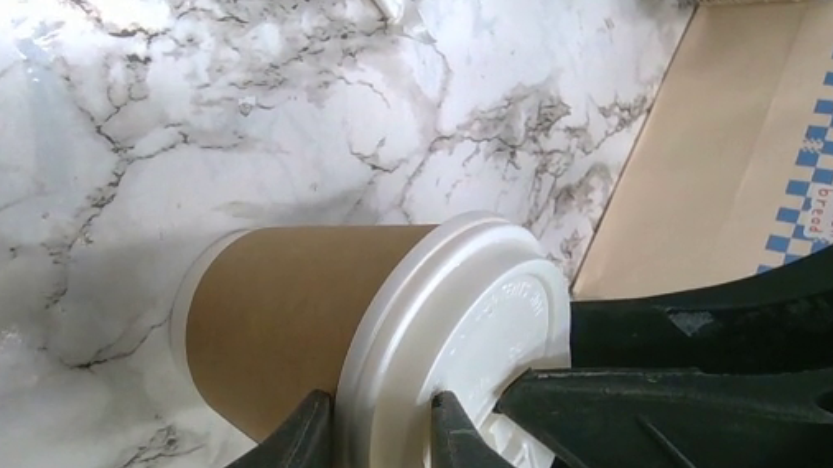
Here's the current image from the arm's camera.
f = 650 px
Report fingertip-to-white lid at (471, 312) range.
about 1.2 in
If we only count the gripper's forward direction, how far is the paper bag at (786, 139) from the fingertips?
about 11.2 in
Need the left-right offset of the paper bag wrt the fingertips.
right 10.1 in
